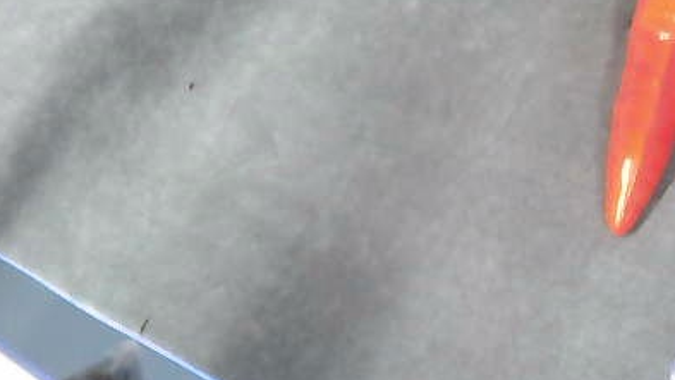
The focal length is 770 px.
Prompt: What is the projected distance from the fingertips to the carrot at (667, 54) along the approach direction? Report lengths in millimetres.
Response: About 237 millimetres, forward only.

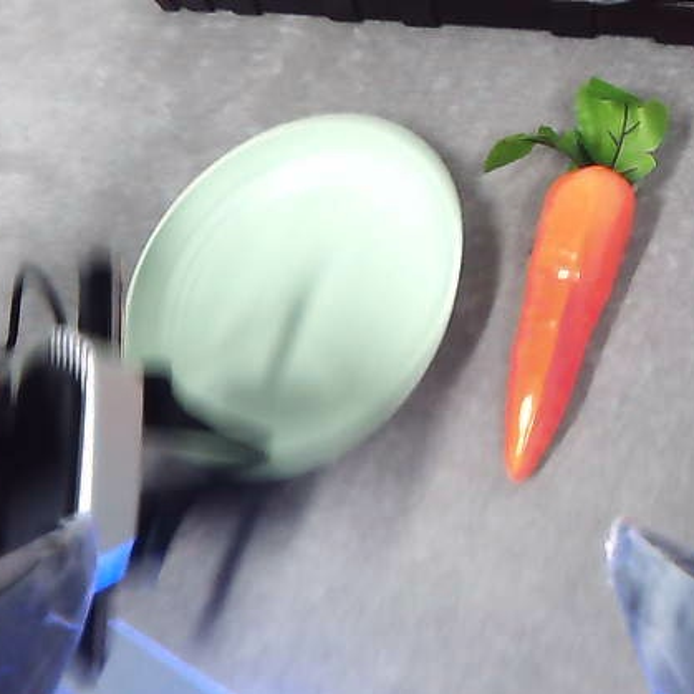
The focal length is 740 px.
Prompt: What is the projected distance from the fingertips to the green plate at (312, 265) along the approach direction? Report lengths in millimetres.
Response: About 298 millimetres, forward only.

